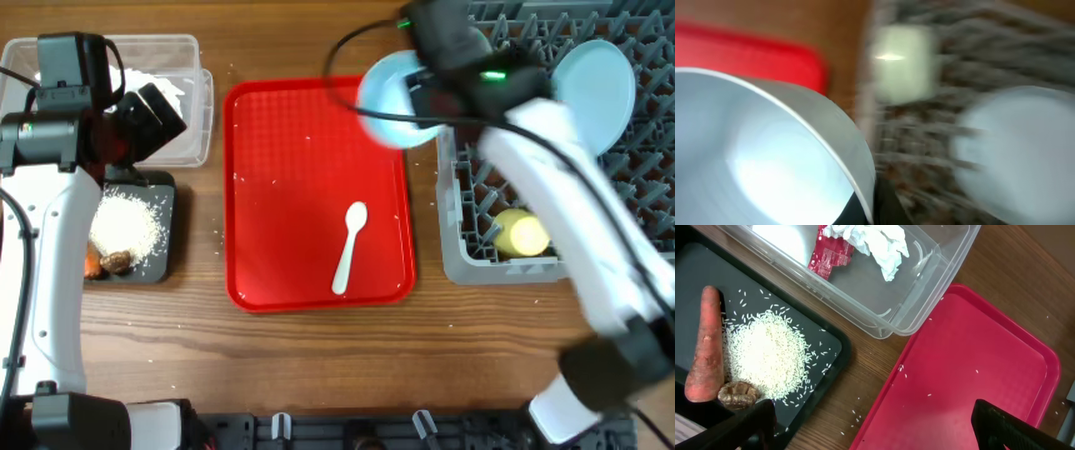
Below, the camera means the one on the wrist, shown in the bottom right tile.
Is my end effector aligned on the shallow black rectangular tray near (831,344) inside 4 cm?
no
How far away from the fingertips is the red snack wrapper near (830,253)?
25.0 cm
Measure how far the orange carrot near (706,347) is from the gripper's fingertips.
25.7 cm
Operator question: is the small brown food scrap near (737,394) to the gripper's left in this view?
yes
Find the depth of the crumpled white tissue near (875,239).
28.9 cm
The shallow black rectangular tray near (831,344): still ahead of the fingertips after they advance 9 cm in the direction they face?
yes
